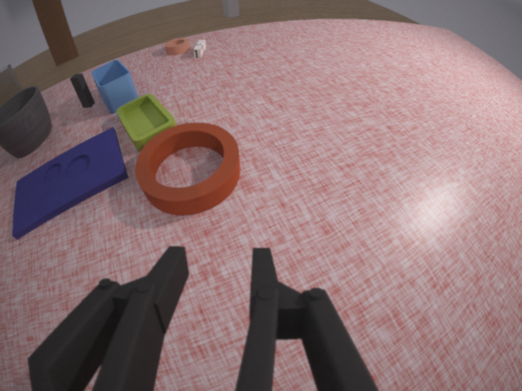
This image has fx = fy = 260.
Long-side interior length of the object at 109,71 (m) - 0.084 m
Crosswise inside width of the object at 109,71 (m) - 0.046 m
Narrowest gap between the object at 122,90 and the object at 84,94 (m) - 0.013 m
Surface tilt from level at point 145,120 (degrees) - 0 deg
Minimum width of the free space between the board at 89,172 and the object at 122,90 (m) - 0.050 m
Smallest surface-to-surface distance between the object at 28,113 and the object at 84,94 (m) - 0.054 m
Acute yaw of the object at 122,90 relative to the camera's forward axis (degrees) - 41 deg
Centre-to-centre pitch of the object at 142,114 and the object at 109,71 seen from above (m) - 0.115 m
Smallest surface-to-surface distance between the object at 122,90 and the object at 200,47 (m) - 0.133 m
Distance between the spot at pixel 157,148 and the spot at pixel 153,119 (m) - 0.078 m
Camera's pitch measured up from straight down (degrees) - 35 deg
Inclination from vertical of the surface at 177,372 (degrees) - 90 deg
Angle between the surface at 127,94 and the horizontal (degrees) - 90 deg
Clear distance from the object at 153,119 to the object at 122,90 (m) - 0.022 m
